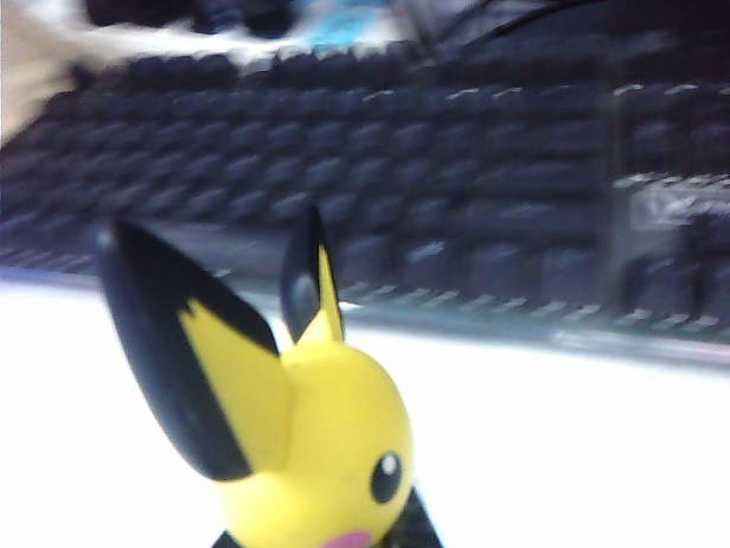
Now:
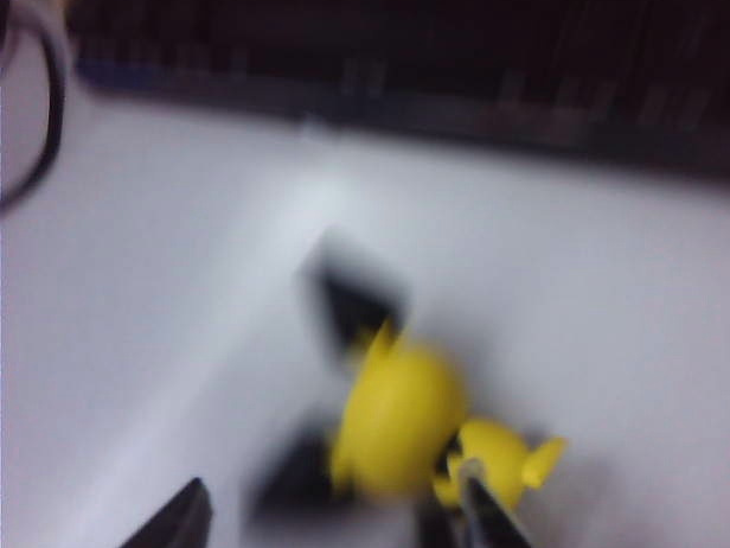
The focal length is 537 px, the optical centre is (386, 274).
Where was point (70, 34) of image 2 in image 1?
out of view
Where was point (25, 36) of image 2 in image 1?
out of view
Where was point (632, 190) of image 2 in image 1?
[429, 345]
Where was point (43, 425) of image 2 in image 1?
out of view
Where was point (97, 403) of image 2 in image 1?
out of view
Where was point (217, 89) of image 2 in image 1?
[94, 276]
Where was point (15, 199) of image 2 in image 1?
out of view
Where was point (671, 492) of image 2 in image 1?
out of view
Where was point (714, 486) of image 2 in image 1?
out of view
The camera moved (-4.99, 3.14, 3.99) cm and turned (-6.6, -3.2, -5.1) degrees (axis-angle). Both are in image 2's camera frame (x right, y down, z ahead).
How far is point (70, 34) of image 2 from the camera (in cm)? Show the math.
Match in image 1: out of view, so can't triangulate
Depth ≈ 22.2 cm
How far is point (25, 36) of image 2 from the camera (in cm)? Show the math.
Match in image 1: out of view, so can't triangulate
Depth ≈ 26.9 cm
